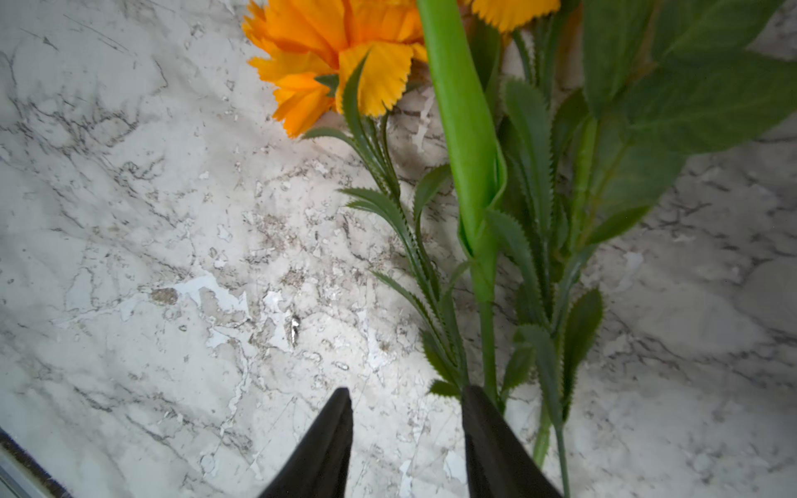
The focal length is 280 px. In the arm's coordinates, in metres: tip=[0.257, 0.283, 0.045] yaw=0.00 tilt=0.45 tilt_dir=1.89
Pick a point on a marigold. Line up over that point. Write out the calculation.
Marigold: at (316, 37)
Where the gripper would land: (414, 356)
Gap right in the picture ≈ -0.029 m
Gap up in the picture ≈ 0.115 m
Picture right, in the arm's axes = (cos(yaw), sin(yaw)) = (cos(0.00), sin(0.00)) = (1.000, 0.000)
Picture up, in the arm's axes = (-sin(yaw), cos(yaw)) = (0.000, 1.000)
Move = gap right · picture right + gap up · picture up = -0.029 · (1.000, 0.000) + 0.115 · (0.000, 1.000) = (-0.029, 0.115) m
Target = tip + move = (0.257, 0.283) + (-0.029, 0.115) = (0.228, 0.398) m
Distance to move = √((-0.029)² + 0.115²) = 0.119 m
Lined up before the move (within 0.02 m)? 0.119 ≥ 0.02, so no
